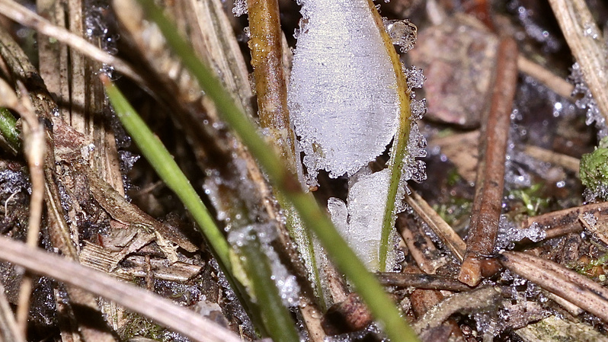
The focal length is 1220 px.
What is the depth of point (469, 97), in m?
0.06
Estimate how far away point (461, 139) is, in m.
0.06
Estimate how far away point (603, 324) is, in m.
0.05
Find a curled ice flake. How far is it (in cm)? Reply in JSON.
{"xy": [335, 55], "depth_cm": 4.9}
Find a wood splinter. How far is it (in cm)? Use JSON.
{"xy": [492, 167], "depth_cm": 5.5}
